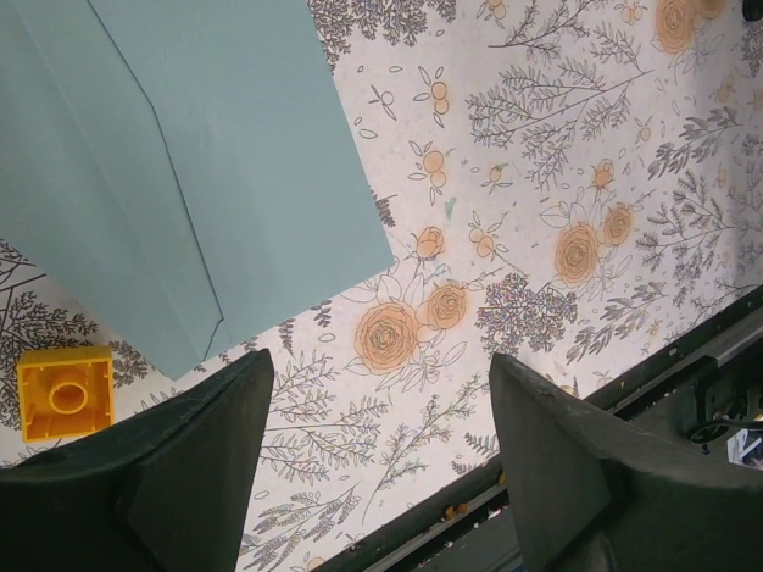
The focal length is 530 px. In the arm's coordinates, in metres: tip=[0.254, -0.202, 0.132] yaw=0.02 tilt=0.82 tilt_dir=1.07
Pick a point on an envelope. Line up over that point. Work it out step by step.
Envelope: pixel (134, 134)
Going straight down, the gripper lands at: (263, 296)
Gap right in the picture ≈ -0.051 m
Gap up in the picture ≈ 0.072 m
Picture right, in the arm's axes = (cos(yaw), sin(yaw)) = (cos(0.02), sin(0.02)) = (1.000, 0.020)
Picture up, in the arm's axes = (-sin(yaw), cos(yaw)) = (-0.020, 1.000)
Move = gap right × picture right + gap up × picture up = -0.051 × (1.000, 0.020) + 0.072 × (-0.020, 1.000) = (-0.052, 0.071) m
Goal = tip + move = (0.254, -0.202) + (-0.052, 0.071) = (0.202, -0.131) m
Distance to move = √((-0.052)² + 0.071²) = 0.088 m
Lined up before moving (within 0.02 m)? 0.088 ≥ 0.02, so no
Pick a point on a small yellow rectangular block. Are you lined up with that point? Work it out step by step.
Small yellow rectangular block: pixel (66, 377)
Going straight down, the gripper lands at: (263, 296)
Gap right in the picture ≈ -0.083 m
Gap up in the picture ≈ -0.022 m
Picture right, in the arm's axes = (cos(yaw), sin(yaw)) = (cos(0.02), sin(0.02)) = (1.000, 0.020)
Picture up, in the arm's axes = (-sin(yaw), cos(yaw)) = (-0.020, 1.000)
Move = gap right × picture right + gap up × picture up = -0.083 × (1.000, 0.020) + (-0.022) × (-0.020, 1.000) = (-0.083, -0.024) m
Goal = tip + move = (0.254, -0.202) + (-0.083, -0.024) = (0.171, -0.226) m
Distance to move = √((-0.083)² + (-0.024)²) = 0.086 m
Lined up (within 0.02 m)? 0.086 ≥ 0.02, so no
